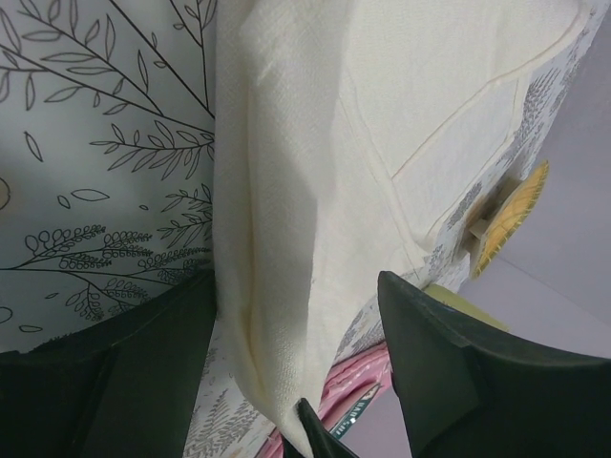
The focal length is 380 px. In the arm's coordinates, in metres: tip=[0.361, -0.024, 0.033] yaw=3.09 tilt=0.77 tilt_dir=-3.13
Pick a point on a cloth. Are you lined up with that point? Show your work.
Cloth: pixel (338, 91)
Where the gripper would land, going straight down: (258, 246)
Error right in the image ~ 0.036 m
Error up in the image ~ 0.060 m
Image right, in the arm's axes = (cos(yaw), sin(yaw)) = (cos(3.09), sin(3.09)) = (-0.999, 0.052)
Image up, in the arm's axes = (-sin(yaw), cos(yaw)) = (-0.052, -0.999)
Move = error right * image right + error up * image up = 0.036 * (-0.999, 0.052) + 0.060 * (-0.052, -0.999) = (-0.039, -0.058) m
New position = tip + move = (0.361, -0.024) + (-0.039, -0.058) = (0.322, -0.082) m
Length of the move = sqrt((-0.039)**2 + (-0.058)**2) = 0.070 m
Lined up (within 0.02 m)? 0.070 >= 0.02, so no
